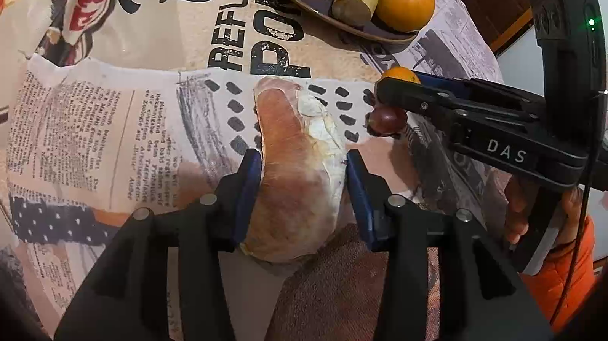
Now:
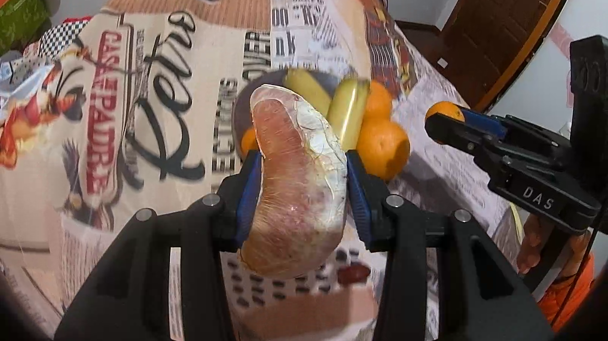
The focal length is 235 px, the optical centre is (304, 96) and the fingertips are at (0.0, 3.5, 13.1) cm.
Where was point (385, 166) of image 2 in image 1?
[412, 9]
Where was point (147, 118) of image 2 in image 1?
out of view
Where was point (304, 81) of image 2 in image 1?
out of view
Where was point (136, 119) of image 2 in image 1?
out of view
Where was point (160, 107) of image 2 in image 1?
out of view
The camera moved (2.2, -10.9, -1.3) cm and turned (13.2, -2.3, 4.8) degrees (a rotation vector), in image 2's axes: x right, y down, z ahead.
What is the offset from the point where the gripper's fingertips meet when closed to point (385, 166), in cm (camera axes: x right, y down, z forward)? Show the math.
In image 1: (412, 9)
Lens distortion: too large to triangulate
Depth by eye ≈ 20.5 cm
Right of the camera ≈ 7.6 cm
Down from the camera ≈ 6.6 cm
From the fingertips = (right, down, depth) - fingertips = (7.6, 6.6, 20.5) - (0.0, 3.5, 13.1) = (7.6, 3.1, 7.4) cm
Would the fingertips close on that exact spot? no
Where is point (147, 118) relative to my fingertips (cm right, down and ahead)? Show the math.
In image 1: out of view, so can't triangulate
Depth by eye ≈ 21.1 cm
Right of the camera ≈ -17.0 cm
Down from the camera ≈ 2.4 cm
From the fingertips = (right, down, depth) - fingertips = (-17.0, 2.4, 21.1) - (0.0, 3.5, 13.1) = (-17.0, -1.1, 8.0) cm
Would the fingertips close on that exact spot? no
